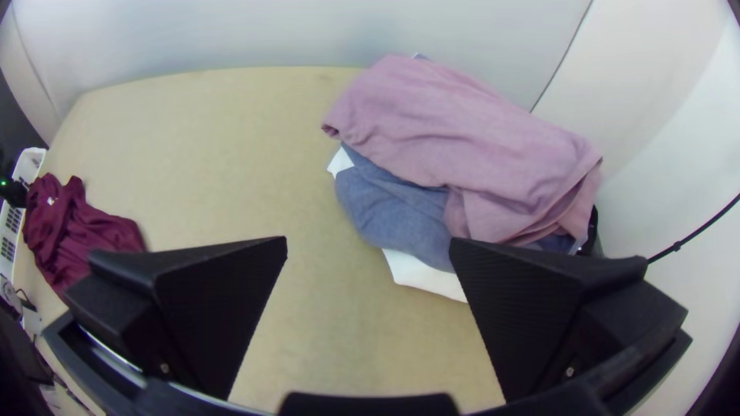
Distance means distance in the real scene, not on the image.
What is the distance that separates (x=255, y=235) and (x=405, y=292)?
199mm

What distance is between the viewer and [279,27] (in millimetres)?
472

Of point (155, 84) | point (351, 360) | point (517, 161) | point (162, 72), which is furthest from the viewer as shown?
point (162, 72)

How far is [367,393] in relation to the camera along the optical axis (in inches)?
8.69

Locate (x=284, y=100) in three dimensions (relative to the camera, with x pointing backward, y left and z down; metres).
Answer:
(-0.439, 0.154, -0.135)

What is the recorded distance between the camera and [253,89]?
0.451m

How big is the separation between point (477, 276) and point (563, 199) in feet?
0.467

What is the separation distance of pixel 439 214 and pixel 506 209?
0.238 ft

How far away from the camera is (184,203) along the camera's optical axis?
316 millimetres

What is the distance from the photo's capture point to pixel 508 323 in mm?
62

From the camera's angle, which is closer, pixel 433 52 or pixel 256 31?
pixel 256 31

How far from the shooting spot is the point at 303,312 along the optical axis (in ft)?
0.874

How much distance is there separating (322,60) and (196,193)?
395 millimetres

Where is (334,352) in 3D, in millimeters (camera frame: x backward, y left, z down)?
(-245, 41, 195)

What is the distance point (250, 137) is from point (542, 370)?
0.433m

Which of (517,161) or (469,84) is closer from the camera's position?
(517,161)

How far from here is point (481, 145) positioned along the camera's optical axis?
0.213 metres

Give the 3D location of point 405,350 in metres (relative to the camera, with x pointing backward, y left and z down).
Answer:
(-0.253, -0.039, 0.197)

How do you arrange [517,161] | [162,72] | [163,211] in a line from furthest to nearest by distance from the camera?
[162,72]
[163,211]
[517,161]

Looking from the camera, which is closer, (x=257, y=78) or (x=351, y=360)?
(x=351, y=360)

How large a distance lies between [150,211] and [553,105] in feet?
3.308

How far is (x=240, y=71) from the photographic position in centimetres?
48.1

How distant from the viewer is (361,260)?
308 mm
